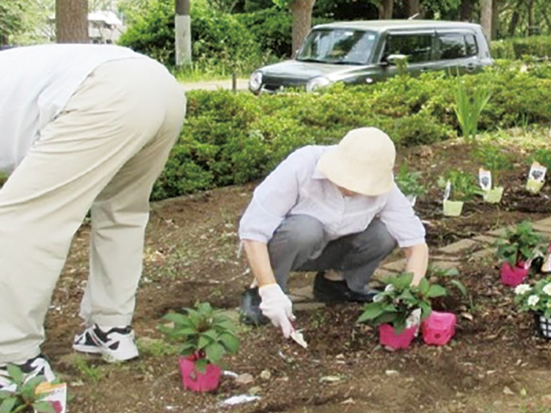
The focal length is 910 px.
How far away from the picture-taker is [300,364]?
326cm

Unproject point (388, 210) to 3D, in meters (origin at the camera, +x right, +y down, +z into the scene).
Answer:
(0.45, 0.02, 3.64)

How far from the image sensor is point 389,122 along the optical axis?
7.58 m

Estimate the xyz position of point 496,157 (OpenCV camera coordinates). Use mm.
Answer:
(1453, -320, 6064)

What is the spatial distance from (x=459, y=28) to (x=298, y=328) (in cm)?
1023

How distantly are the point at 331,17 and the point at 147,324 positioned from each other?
26322mm

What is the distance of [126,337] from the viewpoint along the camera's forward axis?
334 cm

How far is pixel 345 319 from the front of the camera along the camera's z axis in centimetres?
370

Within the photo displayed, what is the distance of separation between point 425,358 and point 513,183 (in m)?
3.47

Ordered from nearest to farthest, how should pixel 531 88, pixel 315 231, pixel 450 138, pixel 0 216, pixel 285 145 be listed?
1. pixel 0 216
2. pixel 315 231
3. pixel 285 145
4. pixel 450 138
5. pixel 531 88

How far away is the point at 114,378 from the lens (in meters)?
3.18

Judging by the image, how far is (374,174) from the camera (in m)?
3.29

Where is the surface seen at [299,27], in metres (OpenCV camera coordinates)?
(0.55, -4.03, 20.55)

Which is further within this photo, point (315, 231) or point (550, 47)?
point (550, 47)

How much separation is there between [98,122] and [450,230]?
2.83 metres

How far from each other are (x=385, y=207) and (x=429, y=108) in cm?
471

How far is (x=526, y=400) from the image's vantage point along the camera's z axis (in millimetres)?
2839

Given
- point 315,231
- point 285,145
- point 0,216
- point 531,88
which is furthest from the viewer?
point 531,88

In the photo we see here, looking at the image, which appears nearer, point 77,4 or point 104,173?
point 104,173

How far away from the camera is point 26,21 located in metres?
22.0

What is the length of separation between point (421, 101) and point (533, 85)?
1.79 m

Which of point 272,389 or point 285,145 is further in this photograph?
point 285,145

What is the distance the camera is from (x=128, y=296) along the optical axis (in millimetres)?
3351
